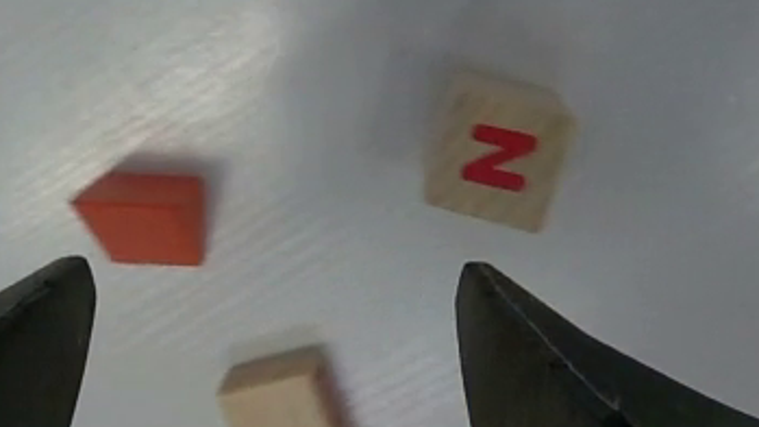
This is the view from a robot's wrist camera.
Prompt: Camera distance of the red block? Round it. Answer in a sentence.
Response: Looking through the camera, the red block is about 23 centimeters away.

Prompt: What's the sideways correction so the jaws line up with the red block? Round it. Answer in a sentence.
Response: The lateral move that lines the hand up with the red block is 4 centimeters left.

